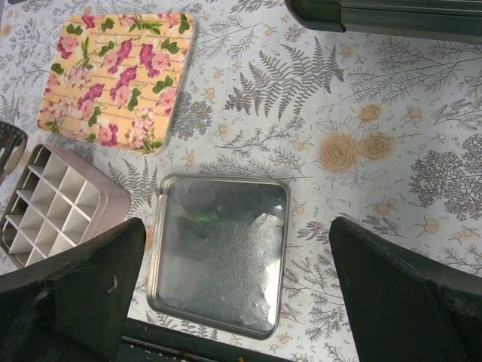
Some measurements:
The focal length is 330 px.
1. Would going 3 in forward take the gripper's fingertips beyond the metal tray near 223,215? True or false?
False.
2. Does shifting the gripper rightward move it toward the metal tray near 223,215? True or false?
False.
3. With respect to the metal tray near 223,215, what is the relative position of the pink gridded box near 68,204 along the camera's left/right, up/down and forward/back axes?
Left 9.2 in; up 0.4 in; forward 2.4 in.
